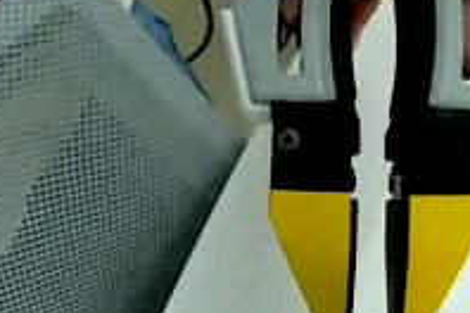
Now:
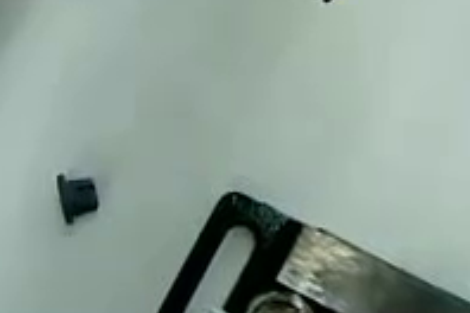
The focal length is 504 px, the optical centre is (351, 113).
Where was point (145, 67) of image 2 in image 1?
hidden
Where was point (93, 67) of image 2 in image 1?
hidden
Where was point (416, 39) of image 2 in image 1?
out of view
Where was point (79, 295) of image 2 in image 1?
out of view
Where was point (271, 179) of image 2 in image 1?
out of view
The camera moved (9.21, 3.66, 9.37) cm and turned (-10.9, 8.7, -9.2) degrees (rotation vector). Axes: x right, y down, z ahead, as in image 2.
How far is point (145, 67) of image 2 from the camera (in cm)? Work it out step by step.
Same point in image 1: hidden, so can't triangulate
Estimated depth ≈ 19.6 cm
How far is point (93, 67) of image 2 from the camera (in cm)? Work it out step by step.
Same point in image 1: hidden, so can't triangulate
Estimated depth ≈ 19.0 cm
